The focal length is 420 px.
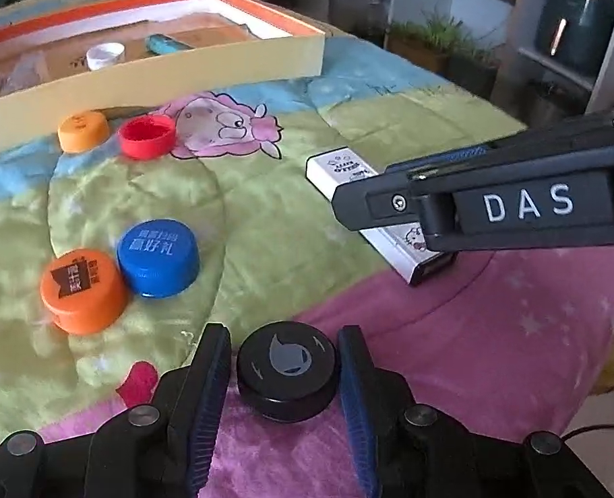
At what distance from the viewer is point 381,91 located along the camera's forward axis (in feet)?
0.92

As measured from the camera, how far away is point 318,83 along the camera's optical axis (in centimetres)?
27.7

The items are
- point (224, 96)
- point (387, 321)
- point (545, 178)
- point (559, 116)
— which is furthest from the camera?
point (559, 116)

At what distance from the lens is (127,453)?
6.2 cm

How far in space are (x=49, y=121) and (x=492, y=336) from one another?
0.24 metres

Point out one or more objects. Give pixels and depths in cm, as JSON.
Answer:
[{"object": "blue cap", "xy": [158, 256], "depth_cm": 13.4}, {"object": "orange cap", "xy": [83, 289], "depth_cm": 12.1}, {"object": "red cap", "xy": [146, 136], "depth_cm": 20.2}, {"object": "black round cap", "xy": [286, 379], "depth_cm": 10.7}]

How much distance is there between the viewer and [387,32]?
55.29 inches

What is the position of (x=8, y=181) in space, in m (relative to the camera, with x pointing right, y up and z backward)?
(-0.153, 0.033, -0.172)

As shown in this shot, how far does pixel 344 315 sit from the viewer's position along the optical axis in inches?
5.49

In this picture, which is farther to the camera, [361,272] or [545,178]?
[361,272]

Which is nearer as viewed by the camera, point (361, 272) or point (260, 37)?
point (361, 272)

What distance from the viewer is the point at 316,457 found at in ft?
0.33

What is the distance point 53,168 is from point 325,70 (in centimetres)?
20.9

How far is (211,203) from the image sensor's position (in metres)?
0.17

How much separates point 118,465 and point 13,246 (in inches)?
5.19

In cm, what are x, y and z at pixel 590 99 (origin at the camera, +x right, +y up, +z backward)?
(80.6, 40.7, -91.9)

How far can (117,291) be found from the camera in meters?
0.13

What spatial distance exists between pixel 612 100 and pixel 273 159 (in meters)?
1.33
